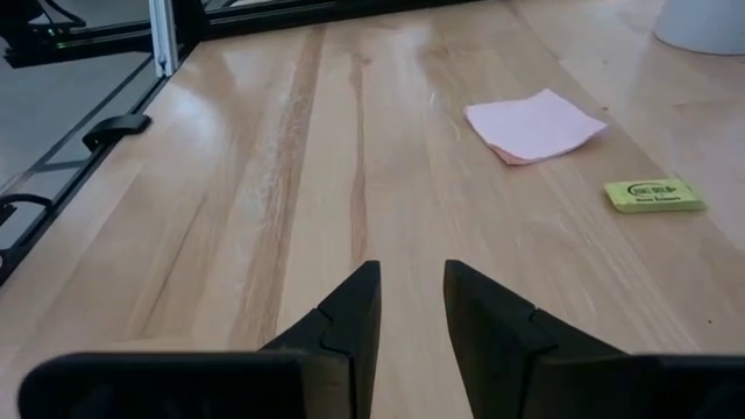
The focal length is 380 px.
(1) Camera view: the yellow eraser left or right of the gripper? Reply in plain English.
Solution: That's right.
(2) How much distance separates the camera from the yellow eraser (mm)? A rough figure will do. Reply in plain English.
Solution: Its depth is about 212 mm.
